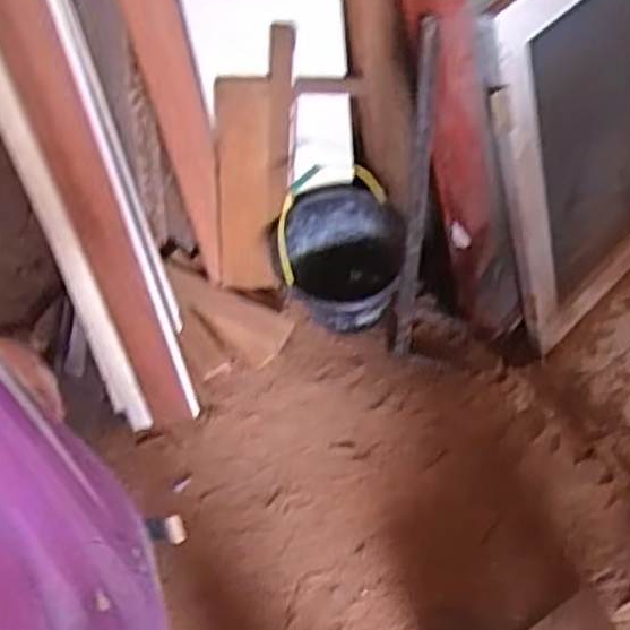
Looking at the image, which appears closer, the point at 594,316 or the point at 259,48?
the point at 259,48

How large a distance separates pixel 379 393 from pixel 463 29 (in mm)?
729

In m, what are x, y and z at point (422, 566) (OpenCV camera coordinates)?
(0.202, 0.474, 1.384)

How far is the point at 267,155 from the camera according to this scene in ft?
5.20

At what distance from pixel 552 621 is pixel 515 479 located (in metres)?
0.38

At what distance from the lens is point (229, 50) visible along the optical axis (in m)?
1.47

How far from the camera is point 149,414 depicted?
1.58 metres

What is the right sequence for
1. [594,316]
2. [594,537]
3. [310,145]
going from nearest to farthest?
[594,537] < [310,145] < [594,316]

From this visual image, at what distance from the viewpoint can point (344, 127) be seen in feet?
5.31

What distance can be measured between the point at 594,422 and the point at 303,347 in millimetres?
696

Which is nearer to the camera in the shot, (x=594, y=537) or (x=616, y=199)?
(x=594, y=537)

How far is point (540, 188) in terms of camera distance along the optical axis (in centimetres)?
157.5

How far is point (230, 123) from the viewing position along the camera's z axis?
155.2 centimetres

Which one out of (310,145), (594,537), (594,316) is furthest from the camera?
(594,316)

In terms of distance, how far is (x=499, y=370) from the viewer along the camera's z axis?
1594 millimetres

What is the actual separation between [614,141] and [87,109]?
124.8cm

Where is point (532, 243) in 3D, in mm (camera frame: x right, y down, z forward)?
(479, -156, 1647)

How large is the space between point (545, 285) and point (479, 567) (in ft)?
2.27

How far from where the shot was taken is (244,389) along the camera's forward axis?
1.67 meters

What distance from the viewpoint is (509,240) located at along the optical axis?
163.3 centimetres

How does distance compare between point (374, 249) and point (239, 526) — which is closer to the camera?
point (239, 526)

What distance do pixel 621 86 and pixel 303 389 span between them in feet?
3.42

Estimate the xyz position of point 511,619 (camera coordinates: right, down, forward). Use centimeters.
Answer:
(34.8, 54.0, 127.9)
